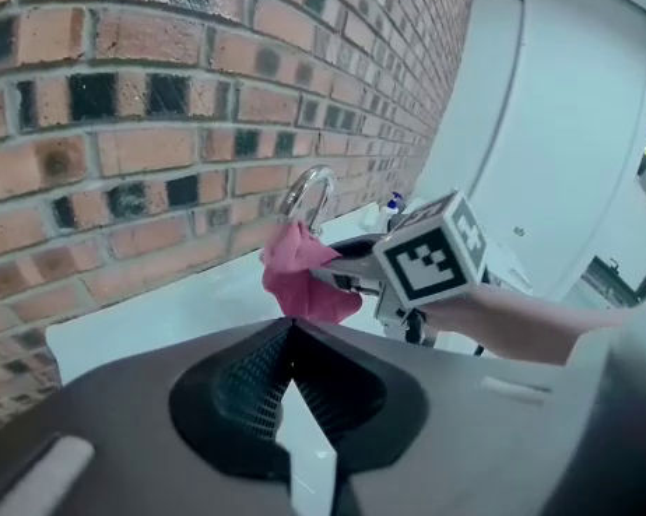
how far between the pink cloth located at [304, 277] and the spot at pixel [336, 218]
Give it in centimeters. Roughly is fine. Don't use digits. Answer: forty-three centimetres
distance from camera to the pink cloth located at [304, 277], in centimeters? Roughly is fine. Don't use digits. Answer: twenty-seven centimetres
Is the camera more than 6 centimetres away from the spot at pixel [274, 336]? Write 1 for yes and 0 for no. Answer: 1
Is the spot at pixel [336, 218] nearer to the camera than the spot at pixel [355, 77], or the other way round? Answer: the spot at pixel [355, 77]
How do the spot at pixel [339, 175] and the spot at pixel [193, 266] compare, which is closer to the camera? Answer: the spot at pixel [193, 266]
